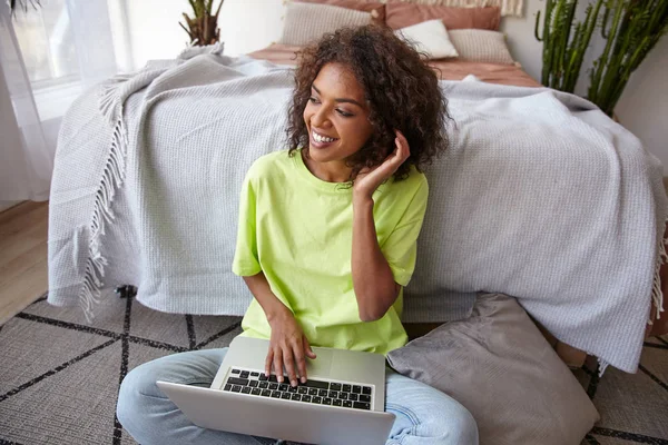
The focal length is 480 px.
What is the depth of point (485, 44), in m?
2.59
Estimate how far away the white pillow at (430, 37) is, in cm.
245.7
